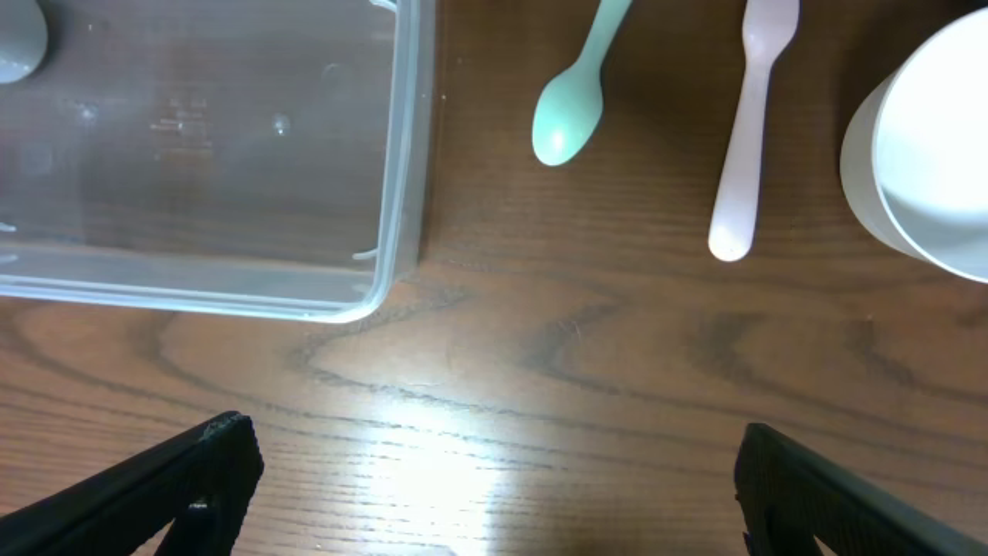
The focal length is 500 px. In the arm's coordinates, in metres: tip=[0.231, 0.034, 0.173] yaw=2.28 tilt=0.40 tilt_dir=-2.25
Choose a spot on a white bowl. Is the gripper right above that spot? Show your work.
White bowl: at (927, 147)
Going straight down, the gripper lands at: (517, 327)
Gap right in the picture: about 0.210 m
Gap up in the picture: about 0.098 m
Picture right, in the arm's axes = (cos(yaw), sin(yaw)) = (cos(2.28), sin(2.28)) = (-0.651, 0.759)
Picture up, in the arm's axes = (-sin(yaw), cos(yaw)) = (-0.759, -0.651)
Move = gap right * picture right + gap up * picture up = 0.210 * (-0.651, 0.759) + 0.098 * (-0.759, -0.651) = (-0.211, 0.096) m
Goal = tip + move = (0.231, 0.034) + (-0.211, 0.096) = (0.020, 0.130) m
Distance to move = sqrt((-0.211)^2 + 0.096^2) = 0.232 m
Lined up (within 0.02 m)? 0.232 >= 0.02, so no
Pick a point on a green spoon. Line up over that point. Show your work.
Green spoon: at (571, 101)
Going straight down, the gripper lands at: (517, 327)
Gap right in the picture: about 0.028 m
Gap up in the picture: about 0.121 m
Picture right, in the arm's axes = (cos(yaw), sin(yaw)) = (cos(2.28), sin(2.28)) = (-0.651, 0.759)
Picture up, in the arm's axes = (-sin(yaw), cos(yaw)) = (-0.759, -0.651)
Move = gap right * picture right + gap up * picture up = 0.028 * (-0.651, 0.759) + 0.121 * (-0.759, -0.651) = (-0.110, -0.058) m
Goal = tip + move = (0.231, 0.034) + (-0.110, -0.058) = (0.121, -0.024) m
Distance to move = sqrt((-0.110)^2 + (-0.058)^2) = 0.124 m
Lined up to begin with (within 0.02 m)? 0.124 >= 0.02, so no
